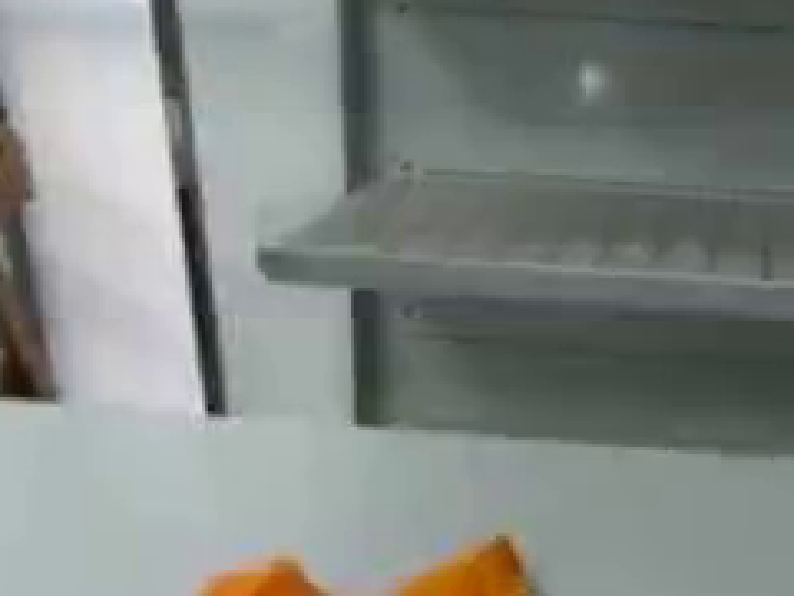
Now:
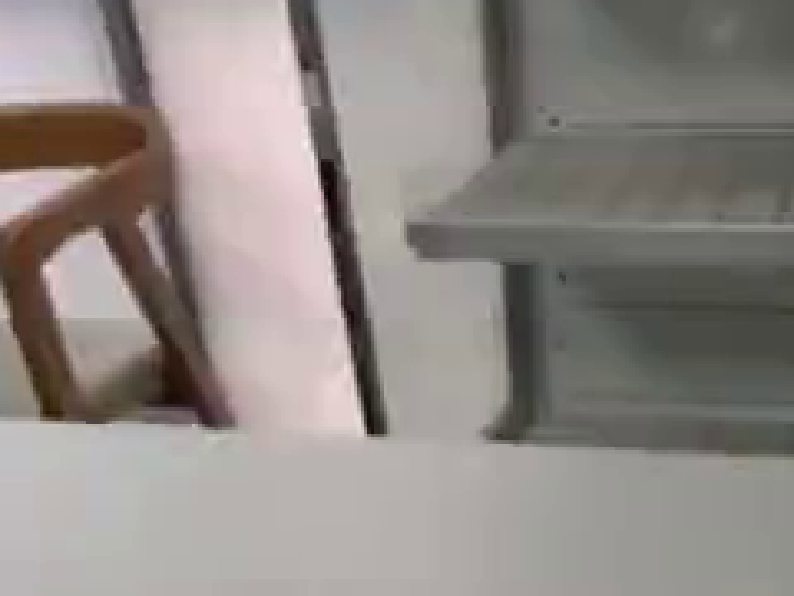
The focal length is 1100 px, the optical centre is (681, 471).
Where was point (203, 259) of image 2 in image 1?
[52, 273]
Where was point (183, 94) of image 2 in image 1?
[40, 113]
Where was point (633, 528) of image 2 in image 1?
[430, 491]
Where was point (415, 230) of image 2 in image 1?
[267, 256]
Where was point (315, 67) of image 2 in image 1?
[178, 96]
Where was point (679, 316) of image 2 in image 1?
[517, 350]
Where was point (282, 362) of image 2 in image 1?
[128, 379]
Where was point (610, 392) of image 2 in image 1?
[450, 418]
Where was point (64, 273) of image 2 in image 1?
out of view
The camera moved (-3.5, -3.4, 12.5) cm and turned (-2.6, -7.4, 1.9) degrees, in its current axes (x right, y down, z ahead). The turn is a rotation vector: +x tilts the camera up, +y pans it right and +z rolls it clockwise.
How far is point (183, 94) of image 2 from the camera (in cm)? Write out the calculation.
Match in image 1: (40, 113)
Lens distortion: too large to triangulate
Depth ≈ 170.1 cm
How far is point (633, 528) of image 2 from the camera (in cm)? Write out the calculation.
Match in image 1: (430, 491)
Lens distortion: small
Without the rotation = (430, 491) rotated by (2.6, 7.4, -1.9) degrees = (576, 447)
Disparity in y = 447 − 528 = -81 px
Pixels from centre = 447 − 471 = -24 px
Depth = (focal length × move down − pixels from centre × move ahead) ÷ disparity = (1100 × (-3.4) − (-24) × 12.5) ÷ (-81) = (-3740 − (-300)) ÷ (-81) = -3440 ÷ (-81) = 42.5 cm
